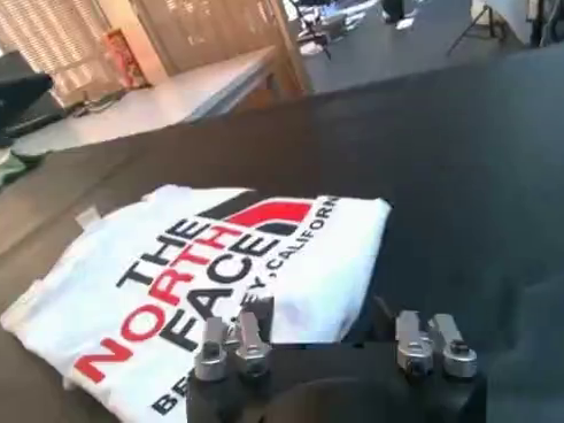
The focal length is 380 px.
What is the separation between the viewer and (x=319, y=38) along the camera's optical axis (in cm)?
491.8

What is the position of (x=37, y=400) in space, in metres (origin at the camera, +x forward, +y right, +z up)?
(0.281, -0.179, -0.138)

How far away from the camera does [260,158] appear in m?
0.502

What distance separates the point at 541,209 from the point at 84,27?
1.994m

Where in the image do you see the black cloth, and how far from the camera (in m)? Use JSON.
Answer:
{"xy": [508, 171], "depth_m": 0.293}

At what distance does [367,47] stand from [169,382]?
4.471 metres

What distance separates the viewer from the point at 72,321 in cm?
30.8

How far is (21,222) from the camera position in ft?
2.115

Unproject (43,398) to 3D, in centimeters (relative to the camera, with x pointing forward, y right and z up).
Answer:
(27.9, -17.4, -13.6)

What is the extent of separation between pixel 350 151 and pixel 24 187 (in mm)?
751

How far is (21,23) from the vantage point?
1.780m

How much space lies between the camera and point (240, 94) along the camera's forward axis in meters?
1.036

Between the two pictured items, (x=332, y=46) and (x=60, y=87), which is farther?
(x=332, y=46)

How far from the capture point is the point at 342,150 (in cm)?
43.1

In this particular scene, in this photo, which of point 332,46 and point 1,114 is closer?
point 1,114

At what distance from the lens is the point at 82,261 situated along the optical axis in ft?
1.239

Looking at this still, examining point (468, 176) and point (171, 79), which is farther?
point (171, 79)

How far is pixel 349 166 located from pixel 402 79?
0.755 feet
